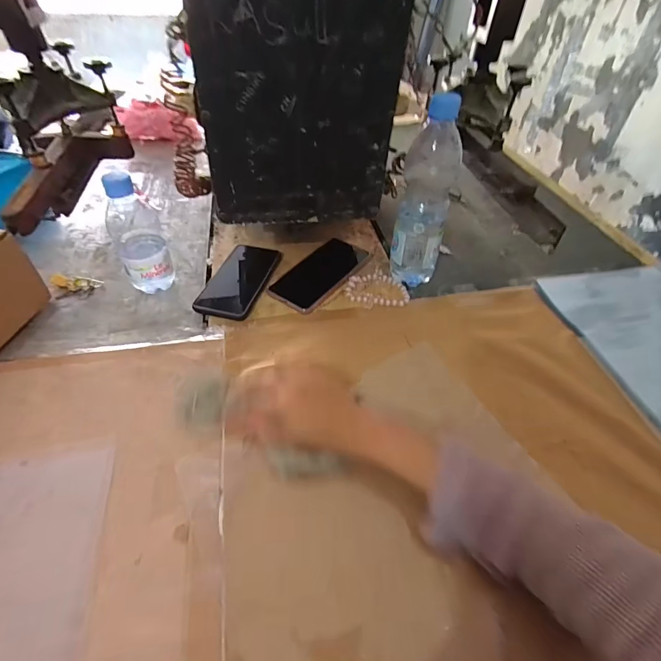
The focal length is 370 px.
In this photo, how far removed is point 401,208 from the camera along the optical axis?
0.487 meters

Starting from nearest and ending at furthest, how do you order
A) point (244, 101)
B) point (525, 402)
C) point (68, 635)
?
point (68, 635), point (244, 101), point (525, 402)

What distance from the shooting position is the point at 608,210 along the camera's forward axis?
1192mm

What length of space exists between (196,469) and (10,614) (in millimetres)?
154

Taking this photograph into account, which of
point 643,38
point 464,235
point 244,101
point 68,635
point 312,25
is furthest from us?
point 643,38

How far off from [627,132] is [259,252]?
1.209 m

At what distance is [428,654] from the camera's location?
0.265 metres

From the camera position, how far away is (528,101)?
1463 millimetres

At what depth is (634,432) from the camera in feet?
1.203

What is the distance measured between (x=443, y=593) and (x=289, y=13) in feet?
1.605

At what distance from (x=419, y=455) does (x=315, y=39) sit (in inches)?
14.87

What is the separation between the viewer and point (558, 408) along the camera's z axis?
16.02 inches

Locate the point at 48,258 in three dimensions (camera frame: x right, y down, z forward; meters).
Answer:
(-0.446, -0.113, 0.582)

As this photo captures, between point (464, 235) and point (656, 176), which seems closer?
point (464, 235)

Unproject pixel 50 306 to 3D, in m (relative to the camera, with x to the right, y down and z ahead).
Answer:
(-0.380, -0.033, 0.500)

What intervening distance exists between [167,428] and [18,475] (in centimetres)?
13.4

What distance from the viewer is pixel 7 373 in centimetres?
42.0

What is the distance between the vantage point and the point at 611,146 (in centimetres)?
115.9

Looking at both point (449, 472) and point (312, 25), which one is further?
point (312, 25)

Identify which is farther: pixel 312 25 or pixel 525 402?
pixel 525 402

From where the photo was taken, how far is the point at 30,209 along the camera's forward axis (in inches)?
18.39

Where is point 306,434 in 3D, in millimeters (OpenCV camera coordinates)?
(-22, 96, 341)

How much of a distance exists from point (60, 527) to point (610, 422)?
52.7 cm
